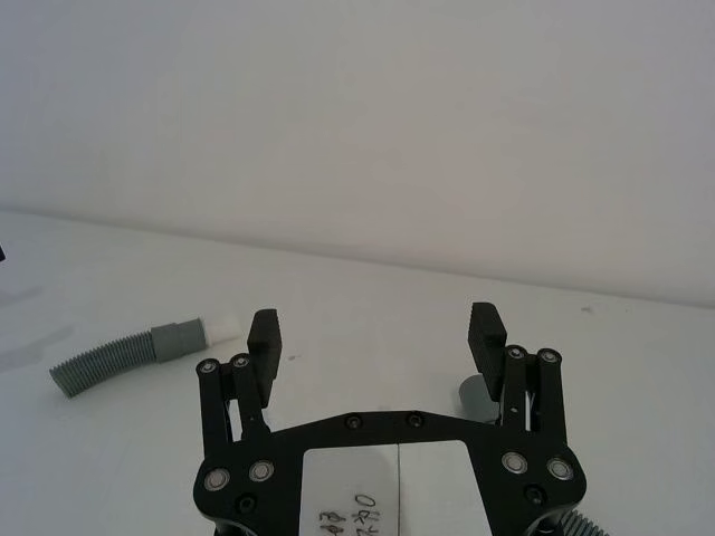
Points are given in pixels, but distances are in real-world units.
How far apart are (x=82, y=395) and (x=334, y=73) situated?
12.30 inches

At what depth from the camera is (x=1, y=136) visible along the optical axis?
46.6 cm

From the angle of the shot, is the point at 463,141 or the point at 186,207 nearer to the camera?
the point at 463,141

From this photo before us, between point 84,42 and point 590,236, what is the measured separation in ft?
1.617

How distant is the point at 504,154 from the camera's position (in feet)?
1.229

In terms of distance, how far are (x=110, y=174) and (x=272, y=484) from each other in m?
0.466

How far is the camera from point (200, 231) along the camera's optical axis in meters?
0.487

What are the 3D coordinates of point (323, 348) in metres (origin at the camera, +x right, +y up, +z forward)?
(-0.030, -0.066, 0.360)

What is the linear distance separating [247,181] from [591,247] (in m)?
0.337

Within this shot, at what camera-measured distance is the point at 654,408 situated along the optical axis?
1.039ft

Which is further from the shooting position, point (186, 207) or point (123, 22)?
point (186, 207)

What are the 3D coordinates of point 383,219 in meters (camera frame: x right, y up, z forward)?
(0.024, 0.048, 0.435)

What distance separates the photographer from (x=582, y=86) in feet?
1.093

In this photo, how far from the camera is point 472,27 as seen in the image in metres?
0.326

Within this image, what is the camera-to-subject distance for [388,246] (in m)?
0.452

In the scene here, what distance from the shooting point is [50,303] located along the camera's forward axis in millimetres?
381

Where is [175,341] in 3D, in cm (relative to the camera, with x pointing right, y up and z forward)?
(-13.3, -5.3, 31.7)

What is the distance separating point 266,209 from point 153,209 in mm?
134

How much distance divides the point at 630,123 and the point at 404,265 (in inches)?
9.11

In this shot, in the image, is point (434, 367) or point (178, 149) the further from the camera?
point (178, 149)

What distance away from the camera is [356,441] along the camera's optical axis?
11.3 cm
